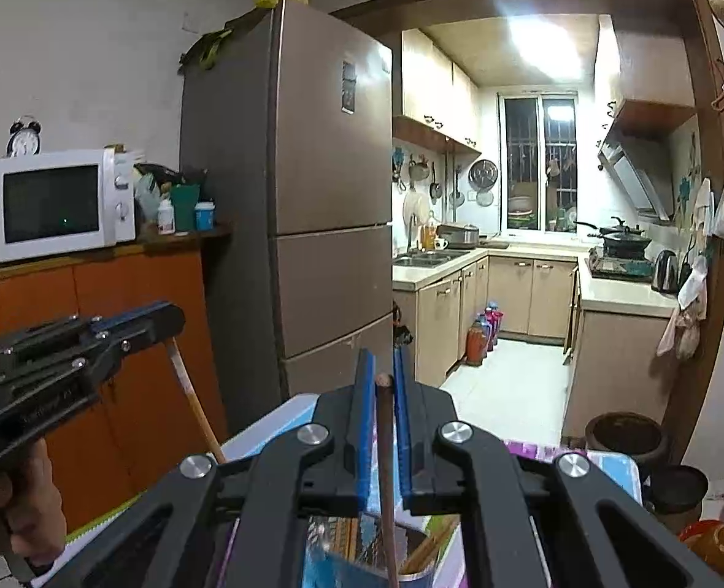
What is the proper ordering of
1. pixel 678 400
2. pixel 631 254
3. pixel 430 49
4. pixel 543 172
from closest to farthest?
1. pixel 678 400
2. pixel 631 254
3. pixel 430 49
4. pixel 543 172

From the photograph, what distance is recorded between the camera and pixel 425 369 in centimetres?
208.9

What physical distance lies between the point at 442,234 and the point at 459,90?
1.208 meters

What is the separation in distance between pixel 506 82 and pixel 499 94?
20.0cm

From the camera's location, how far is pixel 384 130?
4.164 feet

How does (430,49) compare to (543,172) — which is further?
(543,172)

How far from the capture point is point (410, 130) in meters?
2.277

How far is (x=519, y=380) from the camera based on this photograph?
7.851ft

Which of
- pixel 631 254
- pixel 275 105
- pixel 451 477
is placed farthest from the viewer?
pixel 631 254

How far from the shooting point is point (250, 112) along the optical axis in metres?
0.961

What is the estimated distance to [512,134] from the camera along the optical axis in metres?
3.143

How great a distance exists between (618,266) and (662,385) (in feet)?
2.455

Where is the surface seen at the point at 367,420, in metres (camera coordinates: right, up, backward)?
(0.001, -0.031, -0.089)

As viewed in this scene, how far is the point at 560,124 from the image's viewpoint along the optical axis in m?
2.896

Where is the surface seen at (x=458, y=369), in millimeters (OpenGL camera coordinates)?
(691, -551, -2626)

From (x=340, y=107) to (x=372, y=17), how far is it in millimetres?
790

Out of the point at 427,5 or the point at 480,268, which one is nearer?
the point at 427,5

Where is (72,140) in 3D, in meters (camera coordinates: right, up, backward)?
(-0.965, 0.479, -0.886)

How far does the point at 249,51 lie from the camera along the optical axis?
36.43 inches

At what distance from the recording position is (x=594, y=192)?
2.802 m

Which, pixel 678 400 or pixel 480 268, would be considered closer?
pixel 678 400

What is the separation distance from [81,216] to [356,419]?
93.0cm

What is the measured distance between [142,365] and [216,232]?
0.439m
